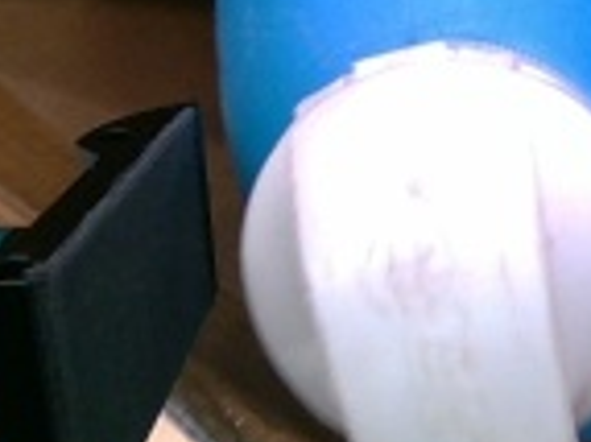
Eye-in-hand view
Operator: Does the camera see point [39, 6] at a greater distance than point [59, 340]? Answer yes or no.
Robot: Yes.
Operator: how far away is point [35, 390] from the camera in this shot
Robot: 0.074 meters.
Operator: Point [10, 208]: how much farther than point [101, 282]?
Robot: 0.038 meters.
